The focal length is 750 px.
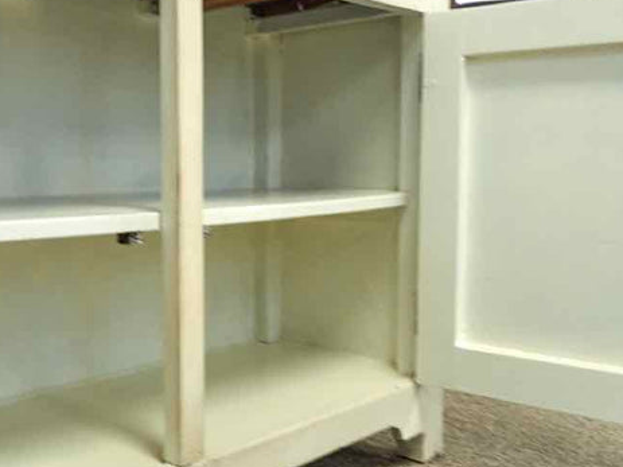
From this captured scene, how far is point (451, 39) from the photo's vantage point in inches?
37.3

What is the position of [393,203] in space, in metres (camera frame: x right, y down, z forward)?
(0.11, -0.04, 1.00)

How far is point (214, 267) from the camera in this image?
1.23 meters

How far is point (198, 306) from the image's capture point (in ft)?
2.41

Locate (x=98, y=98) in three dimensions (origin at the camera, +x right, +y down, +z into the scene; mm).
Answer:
(-293, -185, 1024)

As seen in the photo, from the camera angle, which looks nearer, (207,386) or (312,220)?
(207,386)

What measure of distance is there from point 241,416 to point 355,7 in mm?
591

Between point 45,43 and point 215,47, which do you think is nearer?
point 45,43

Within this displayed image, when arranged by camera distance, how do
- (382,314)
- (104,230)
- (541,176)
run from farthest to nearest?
(382,314)
(541,176)
(104,230)

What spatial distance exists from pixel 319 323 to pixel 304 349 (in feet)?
0.16

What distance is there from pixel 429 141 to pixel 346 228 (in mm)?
232

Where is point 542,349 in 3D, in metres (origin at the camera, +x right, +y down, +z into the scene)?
(0.28, 0.14, 0.91)

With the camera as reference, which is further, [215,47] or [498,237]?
[215,47]

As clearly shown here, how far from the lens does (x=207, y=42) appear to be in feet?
3.86

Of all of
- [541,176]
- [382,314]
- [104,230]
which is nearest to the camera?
[104,230]

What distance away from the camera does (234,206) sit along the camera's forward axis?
81 centimetres

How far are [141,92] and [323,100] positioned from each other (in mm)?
284

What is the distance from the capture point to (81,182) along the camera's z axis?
101cm

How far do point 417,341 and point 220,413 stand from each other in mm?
294

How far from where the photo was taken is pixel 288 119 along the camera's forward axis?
1.24 meters

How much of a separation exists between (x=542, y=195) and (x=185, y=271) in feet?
1.47

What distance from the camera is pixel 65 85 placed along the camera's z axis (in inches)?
38.8

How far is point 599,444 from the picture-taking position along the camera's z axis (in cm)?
115
